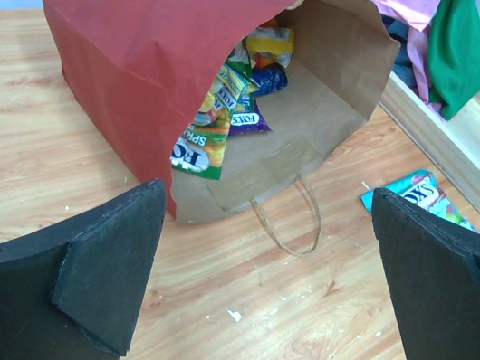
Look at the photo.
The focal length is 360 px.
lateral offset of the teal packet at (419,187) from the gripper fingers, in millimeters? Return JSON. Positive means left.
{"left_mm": -212}

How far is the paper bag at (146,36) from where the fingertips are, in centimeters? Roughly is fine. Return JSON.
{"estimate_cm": 19}

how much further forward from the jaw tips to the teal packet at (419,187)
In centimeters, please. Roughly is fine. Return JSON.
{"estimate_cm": 20}

